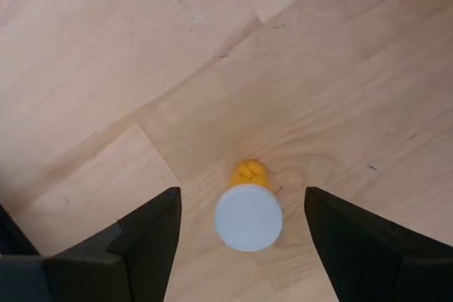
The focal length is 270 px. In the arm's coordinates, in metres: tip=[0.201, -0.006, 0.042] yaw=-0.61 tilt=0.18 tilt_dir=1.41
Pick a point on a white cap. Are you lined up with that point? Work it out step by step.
White cap: pixel (249, 219)
Where the gripper would land: (242, 201)
Offset right in the image ≈ 0.002 m
Offset up in the image ≈ -0.003 m
Image right, in the arm's axes = (cos(yaw), sin(yaw)) = (cos(-0.61), sin(-0.61)) = (0.820, -0.573)
Image up, in the arm's axes = (-sin(yaw), cos(yaw)) = (0.573, 0.820)
Move = offset right · image right + offset up · image up = 0.002 · (0.820, -0.573) + (-0.003) · (0.573, 0.820) = (0.000, -0.004) m
Goal = tip + move = (0.201, -0.006) + (0.000, -0.004) = (0.201, -0.010) m
Distance to move = √(0.000² + (-0.004)²) = 0.004 m
Lined up (within 0.02 m)? 0.004 < 0.02, so yes
